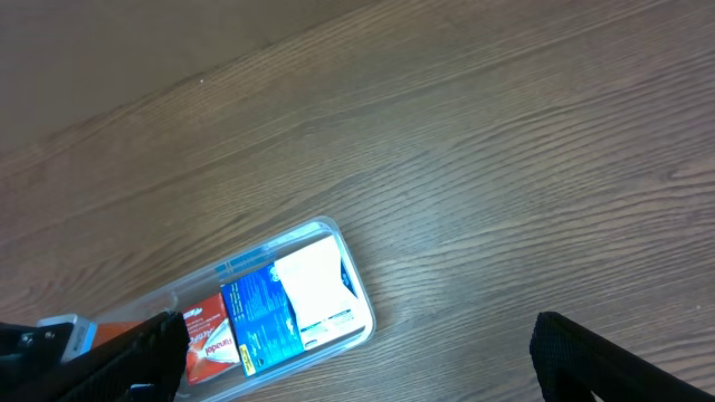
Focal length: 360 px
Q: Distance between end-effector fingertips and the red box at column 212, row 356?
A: 41.0 centimeters
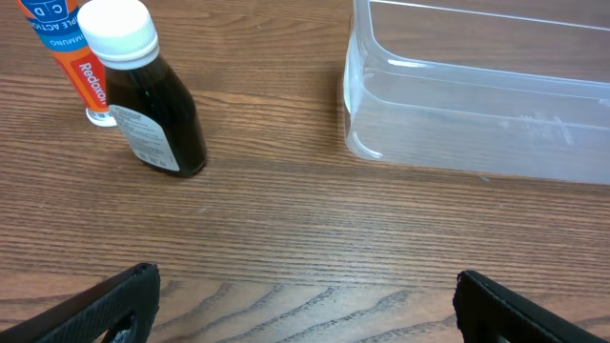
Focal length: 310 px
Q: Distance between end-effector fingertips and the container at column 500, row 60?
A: 36.5 centimeters
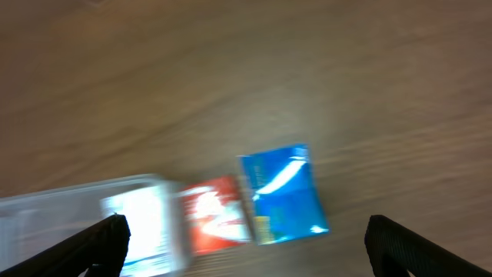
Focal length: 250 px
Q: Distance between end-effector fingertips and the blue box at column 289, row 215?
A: 22.3 centimeters
